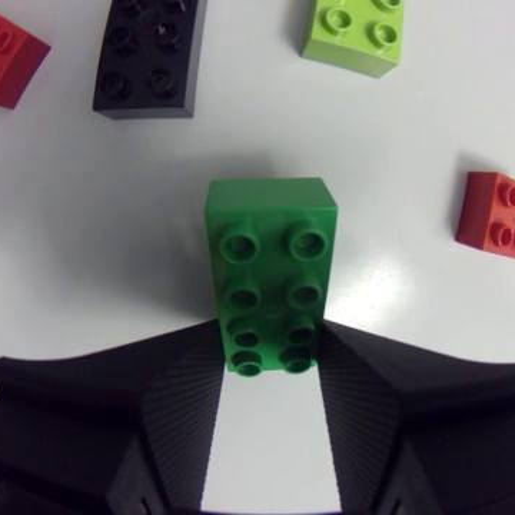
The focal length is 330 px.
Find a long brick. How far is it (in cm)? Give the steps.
Position in the image: (271, 272)
Opposite edges: (213, 279), (329, 274)
Span in pixels = √((329 - 213)² + (279 - 274)²) = 116 px
Actual span ≈ 3.1 cm
Distance = focal length × actual span / span in pixels = 330 × 3.1 / 116 = 8.8 cm
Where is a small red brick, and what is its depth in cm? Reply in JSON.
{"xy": [499, 215], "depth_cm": 10.6}
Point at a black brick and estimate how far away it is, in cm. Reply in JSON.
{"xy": [149, 53], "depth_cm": 8.3}
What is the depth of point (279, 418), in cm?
13.4
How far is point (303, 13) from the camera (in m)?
0.10
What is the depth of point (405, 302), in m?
0.13
